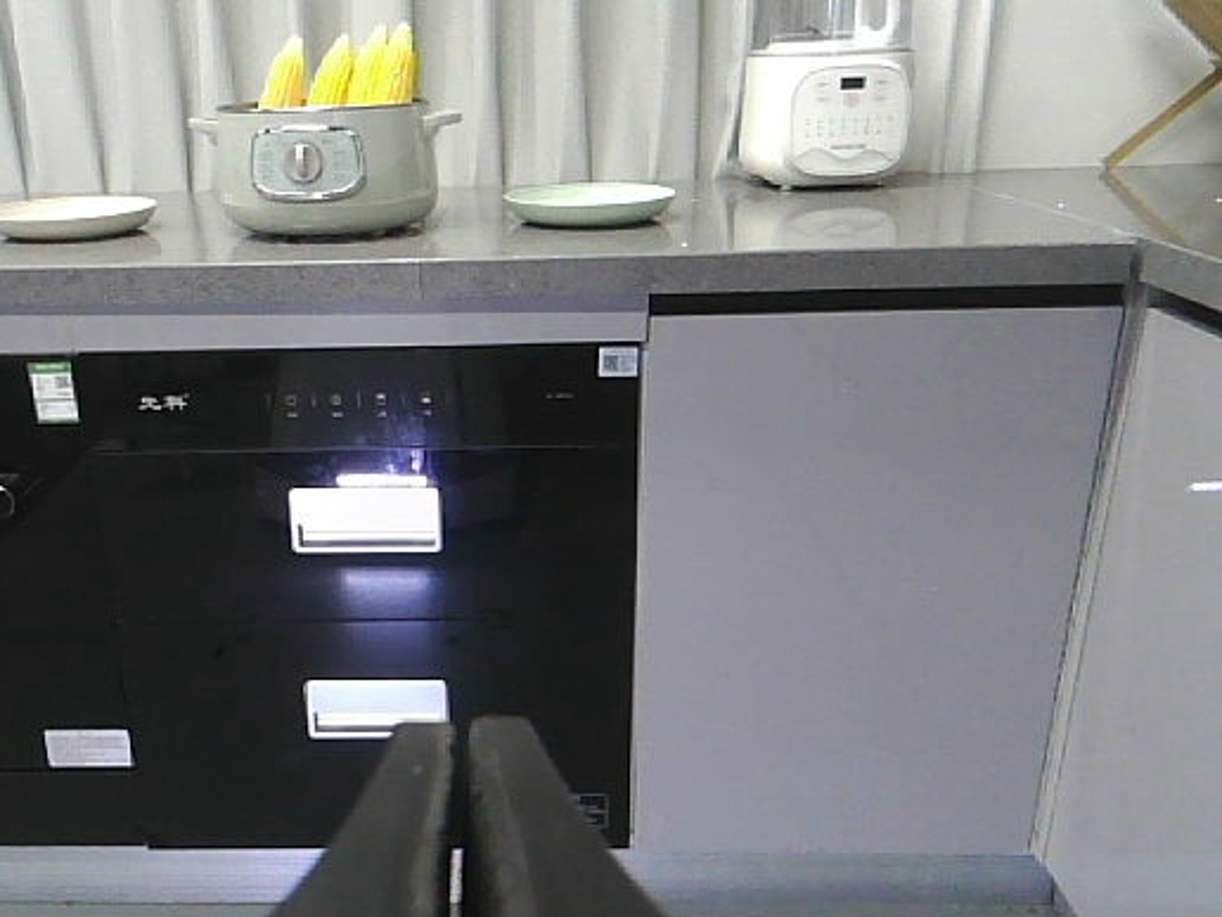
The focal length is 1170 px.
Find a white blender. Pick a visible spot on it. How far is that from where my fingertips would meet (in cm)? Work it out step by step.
Where the fingertips would meet: at (461, 809), depth ≈ 12.0 cm
White blender: at (825, 122), depth ≈ 150.0 cm
Forward = object depth - fingertip depth = 150.0 - 12.0 = 138.0 cm
Right of the fingertips ≈ 46.3 cm
Down from the fingertips ≈ -53.2 cm
Straight-line distance = √(forward² + right² + down²) = √(138.0² + 46.3² + (-53.2)²) = 155.0 cm
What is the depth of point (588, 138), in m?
1.73
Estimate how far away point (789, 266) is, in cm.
114.6
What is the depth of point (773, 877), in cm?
145.8
